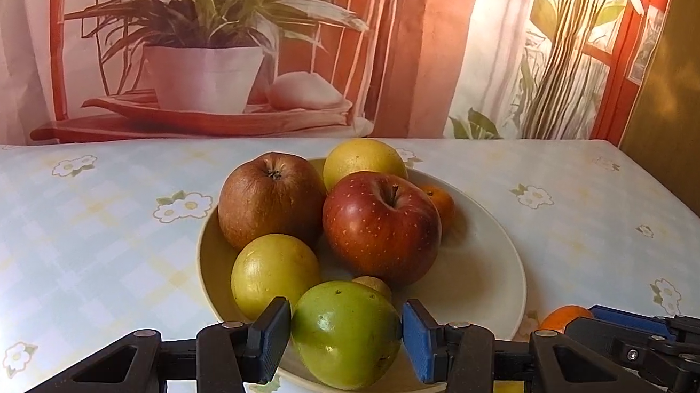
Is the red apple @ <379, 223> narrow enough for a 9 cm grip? Yes
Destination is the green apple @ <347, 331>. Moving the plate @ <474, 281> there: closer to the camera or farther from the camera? Closer
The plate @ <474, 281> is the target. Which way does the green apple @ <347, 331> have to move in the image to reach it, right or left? Right
